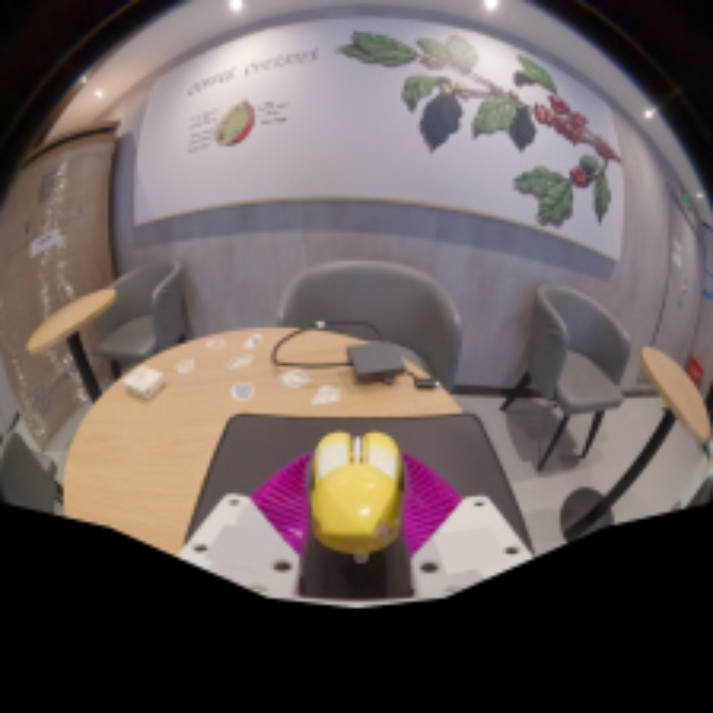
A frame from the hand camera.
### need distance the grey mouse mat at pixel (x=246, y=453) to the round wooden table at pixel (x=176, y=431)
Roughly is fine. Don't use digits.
ten centimetres

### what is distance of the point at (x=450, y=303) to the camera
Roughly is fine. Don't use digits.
ninety-one centimetres

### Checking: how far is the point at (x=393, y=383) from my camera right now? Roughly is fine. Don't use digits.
thirty-eight centimetres

